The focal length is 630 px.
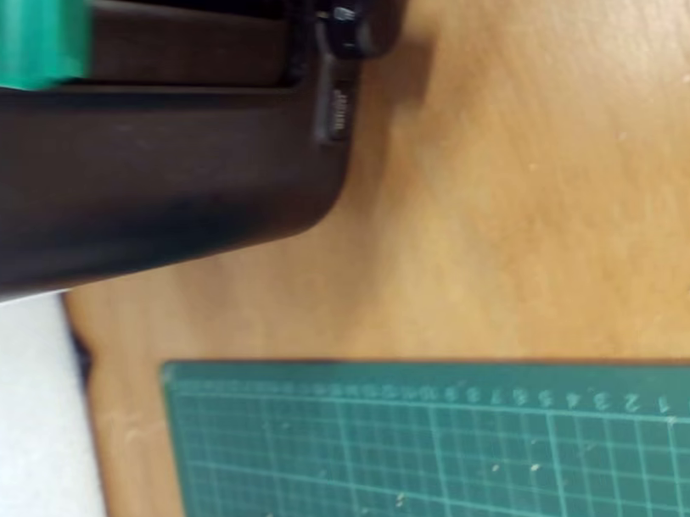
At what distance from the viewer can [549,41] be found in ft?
0.99

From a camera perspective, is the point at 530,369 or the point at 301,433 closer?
the point at 530,369

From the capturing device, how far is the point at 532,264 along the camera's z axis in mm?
323

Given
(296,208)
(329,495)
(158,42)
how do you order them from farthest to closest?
1. (329,495)
2. (296,208)
3. (158,42)

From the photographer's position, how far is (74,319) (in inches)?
24.65

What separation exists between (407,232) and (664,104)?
0.15 metres

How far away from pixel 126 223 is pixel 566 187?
20.4 centimetres

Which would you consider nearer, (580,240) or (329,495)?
(580,240)

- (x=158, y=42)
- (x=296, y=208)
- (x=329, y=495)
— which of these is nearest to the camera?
(x=158, y=42)

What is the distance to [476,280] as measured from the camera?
1.131ft

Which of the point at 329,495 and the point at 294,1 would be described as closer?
the point at 294,1

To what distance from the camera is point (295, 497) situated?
0.46 meters

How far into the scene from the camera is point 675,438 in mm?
291

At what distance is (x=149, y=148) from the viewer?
0.787 feet

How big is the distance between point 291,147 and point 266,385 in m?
0.22

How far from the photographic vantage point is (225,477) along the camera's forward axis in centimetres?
51.3

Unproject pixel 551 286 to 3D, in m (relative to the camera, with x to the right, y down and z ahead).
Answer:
(0.105, 0.014, 0.319)

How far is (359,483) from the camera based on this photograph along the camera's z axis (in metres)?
0.42

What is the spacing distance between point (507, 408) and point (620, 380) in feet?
0.21

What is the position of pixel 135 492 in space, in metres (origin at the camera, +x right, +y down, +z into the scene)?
(-0.198, 0.222, 0.604)

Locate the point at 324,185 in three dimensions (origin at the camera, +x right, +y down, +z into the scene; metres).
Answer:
(-0.011, -0.039, 0.336)

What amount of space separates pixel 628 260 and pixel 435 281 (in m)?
0.11

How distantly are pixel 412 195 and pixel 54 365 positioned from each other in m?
0.42
